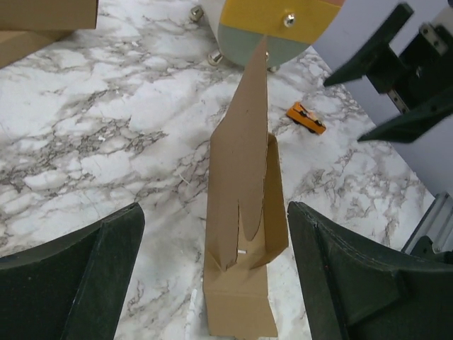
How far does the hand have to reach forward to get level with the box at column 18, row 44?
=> ~26.8 cm.
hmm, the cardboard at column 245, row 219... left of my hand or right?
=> Right.
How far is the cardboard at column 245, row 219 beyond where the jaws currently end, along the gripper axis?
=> ~3.7 cm.
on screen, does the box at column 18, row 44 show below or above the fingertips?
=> Above.
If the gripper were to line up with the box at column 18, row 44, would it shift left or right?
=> Left.
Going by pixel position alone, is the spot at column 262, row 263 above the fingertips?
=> No.
